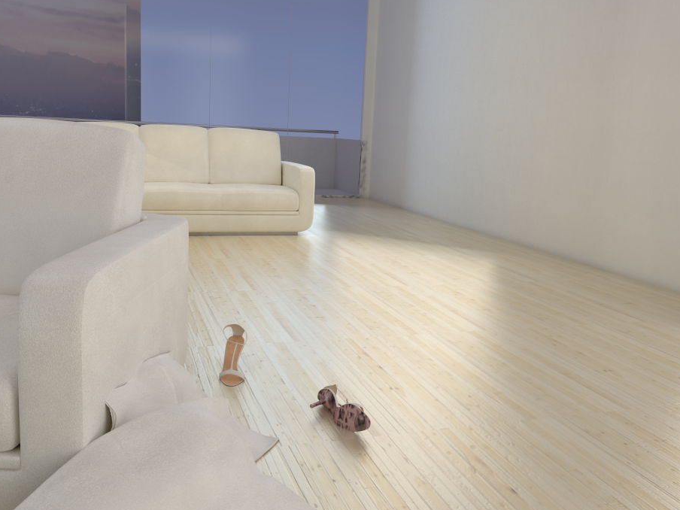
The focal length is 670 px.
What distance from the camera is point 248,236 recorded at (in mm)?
5386

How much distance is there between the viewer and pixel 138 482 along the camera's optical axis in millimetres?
1258

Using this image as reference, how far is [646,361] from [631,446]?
2.89ft

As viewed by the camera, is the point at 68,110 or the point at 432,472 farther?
the point at 68,110

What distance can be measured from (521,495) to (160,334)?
100cm

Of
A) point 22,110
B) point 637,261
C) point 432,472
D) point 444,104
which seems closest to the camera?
point 432,472

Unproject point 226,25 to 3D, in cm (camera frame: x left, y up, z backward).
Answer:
(139, 280, -807)

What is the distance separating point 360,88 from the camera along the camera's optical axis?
344 inches

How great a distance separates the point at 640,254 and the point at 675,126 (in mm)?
838

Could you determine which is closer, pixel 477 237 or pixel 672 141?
pixel 672 141

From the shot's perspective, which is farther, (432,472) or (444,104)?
(444,104)

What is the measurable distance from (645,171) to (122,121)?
271 inches

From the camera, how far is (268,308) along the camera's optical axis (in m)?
3.27

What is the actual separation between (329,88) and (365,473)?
742 centimetres

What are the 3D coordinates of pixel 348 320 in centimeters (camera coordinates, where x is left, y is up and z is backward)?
(-4, -30, -312)

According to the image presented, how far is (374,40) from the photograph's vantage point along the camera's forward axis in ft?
28.4

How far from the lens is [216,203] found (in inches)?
208

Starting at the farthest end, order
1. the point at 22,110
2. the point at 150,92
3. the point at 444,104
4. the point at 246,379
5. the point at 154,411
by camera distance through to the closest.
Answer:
the point at 22,110 > the point at 150,92 > the point at 444,104 > the point at 246,379 > the point at 154,411

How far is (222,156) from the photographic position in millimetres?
5801

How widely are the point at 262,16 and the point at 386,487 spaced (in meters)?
7.48

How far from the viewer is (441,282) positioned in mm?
4024

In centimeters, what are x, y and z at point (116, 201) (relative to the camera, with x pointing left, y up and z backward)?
(61, 15, -183)

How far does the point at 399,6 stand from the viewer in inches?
312
